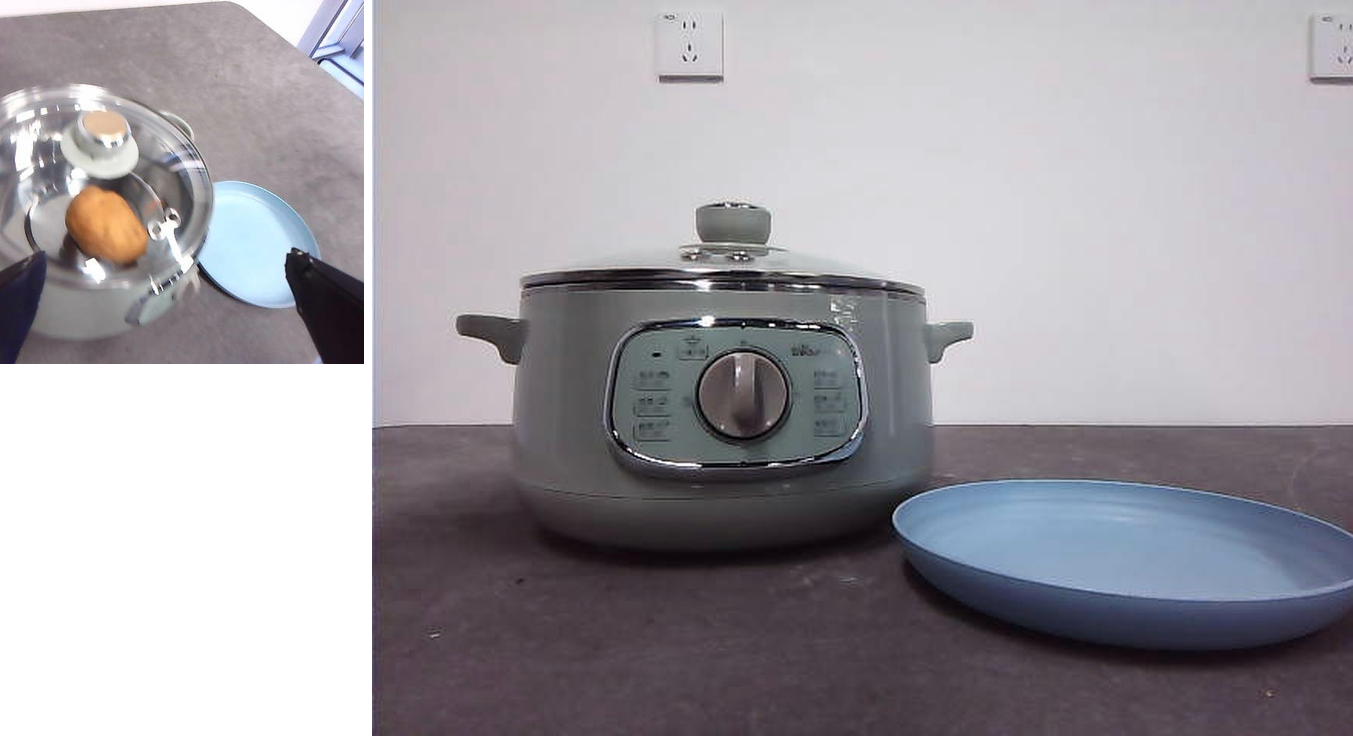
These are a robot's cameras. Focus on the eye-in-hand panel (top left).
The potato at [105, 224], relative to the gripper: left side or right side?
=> left
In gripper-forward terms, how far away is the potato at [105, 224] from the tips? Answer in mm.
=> 205
